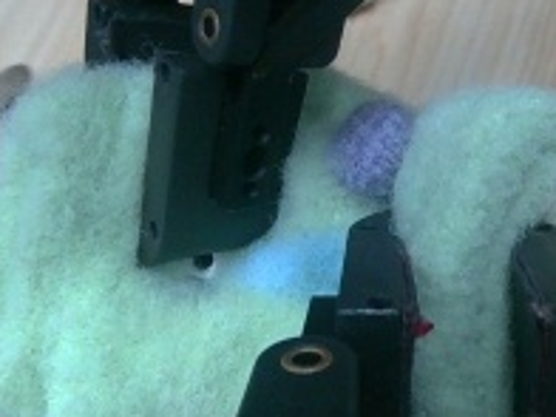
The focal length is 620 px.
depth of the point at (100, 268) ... 9.8 cm
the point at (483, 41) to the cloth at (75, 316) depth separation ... 15.8 cm
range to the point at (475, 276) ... 8.1 cm
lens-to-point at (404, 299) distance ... 7.3 cm
